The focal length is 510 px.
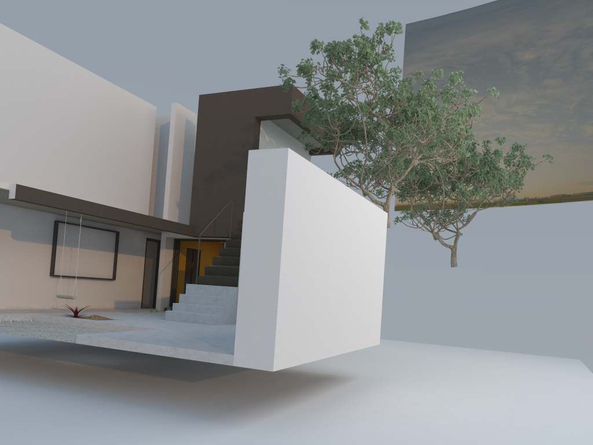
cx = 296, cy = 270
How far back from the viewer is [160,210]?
1527 centimetres

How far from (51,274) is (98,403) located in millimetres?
6621

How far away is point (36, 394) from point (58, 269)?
6240 mm

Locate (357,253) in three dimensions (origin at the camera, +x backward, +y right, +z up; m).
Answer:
(-7.74, 0.92, 0.26)

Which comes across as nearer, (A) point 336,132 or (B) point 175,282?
(A) point 336,132

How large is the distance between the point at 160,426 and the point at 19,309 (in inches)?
285

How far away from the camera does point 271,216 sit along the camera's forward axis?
17.9ft

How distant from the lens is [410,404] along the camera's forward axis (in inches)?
286

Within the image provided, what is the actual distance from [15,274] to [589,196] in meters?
18.6

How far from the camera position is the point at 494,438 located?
5.70 meters

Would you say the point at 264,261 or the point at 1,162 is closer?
the point at 264,261

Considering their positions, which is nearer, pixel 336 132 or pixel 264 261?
pixel 264 261

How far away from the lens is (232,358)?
5.53 m

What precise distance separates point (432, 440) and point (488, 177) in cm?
1296

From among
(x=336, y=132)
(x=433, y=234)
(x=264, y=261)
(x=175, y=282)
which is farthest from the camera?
(x=433, y=234)

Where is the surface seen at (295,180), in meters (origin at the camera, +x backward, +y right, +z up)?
(-5.60, -0.02, 0.99)

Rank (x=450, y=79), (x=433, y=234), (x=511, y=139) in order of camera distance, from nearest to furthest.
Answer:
(x=450, y=79) < (x=433, y=234) < (x=511, y=139)

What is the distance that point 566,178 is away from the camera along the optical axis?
19352 millimetres

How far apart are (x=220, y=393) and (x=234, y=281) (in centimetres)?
365

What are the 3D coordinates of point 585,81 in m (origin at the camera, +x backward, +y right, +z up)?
(-19.08, 10.80, 7.05)

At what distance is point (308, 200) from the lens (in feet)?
19.6

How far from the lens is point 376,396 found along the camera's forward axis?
7.64 meters

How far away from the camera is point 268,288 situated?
541cm
